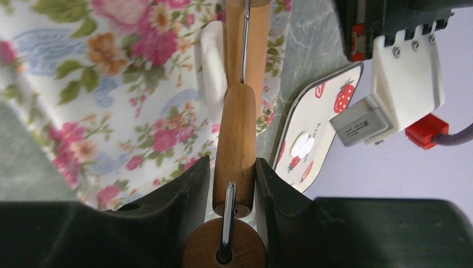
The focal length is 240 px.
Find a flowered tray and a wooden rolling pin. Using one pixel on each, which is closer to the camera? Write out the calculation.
Flowered tray: at (102, 86), depth ≈ 14.8 cm
Wooden rolling pin: at (253, 47), depth ≈ 17.7 cm
Comparison: 14.8 < 17.7
Answer: flowered tray
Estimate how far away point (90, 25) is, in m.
0.13
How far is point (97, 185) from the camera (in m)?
0.18
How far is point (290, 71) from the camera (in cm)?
31.2
